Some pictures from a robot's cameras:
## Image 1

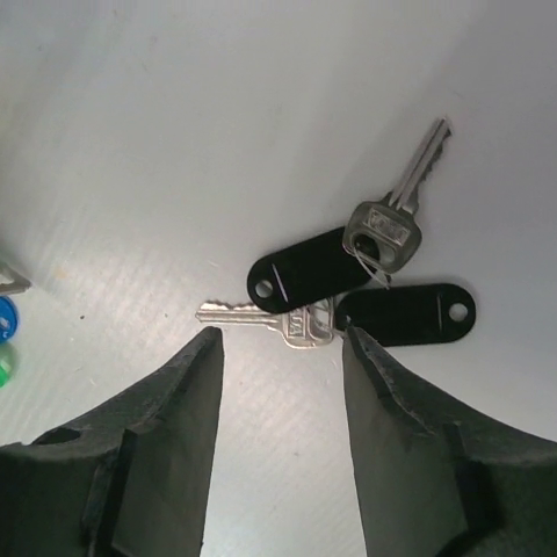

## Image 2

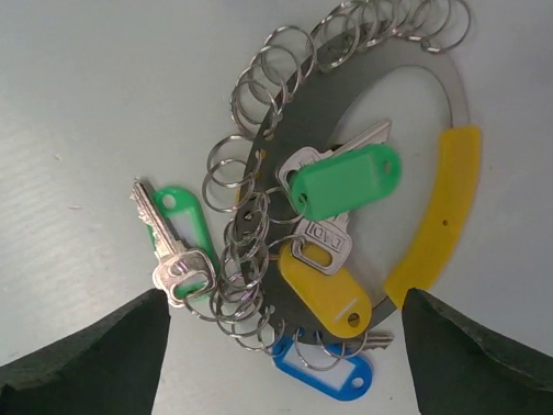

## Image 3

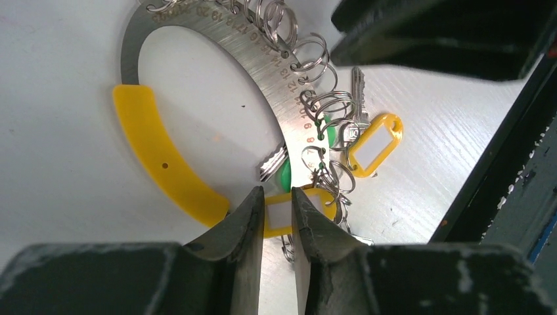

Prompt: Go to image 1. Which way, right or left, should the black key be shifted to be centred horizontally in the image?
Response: left

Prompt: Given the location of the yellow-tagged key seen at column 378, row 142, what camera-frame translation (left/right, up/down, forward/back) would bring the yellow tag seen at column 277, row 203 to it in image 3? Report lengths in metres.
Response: right: 0.063, then up: 0.034, then forward: 0.029

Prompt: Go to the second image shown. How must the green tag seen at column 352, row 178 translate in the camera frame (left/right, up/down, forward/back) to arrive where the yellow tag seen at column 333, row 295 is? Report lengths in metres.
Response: left: 0.007, then down: 0.047, then forward: 0.004

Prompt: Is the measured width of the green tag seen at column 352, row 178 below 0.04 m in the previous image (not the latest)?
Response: yes

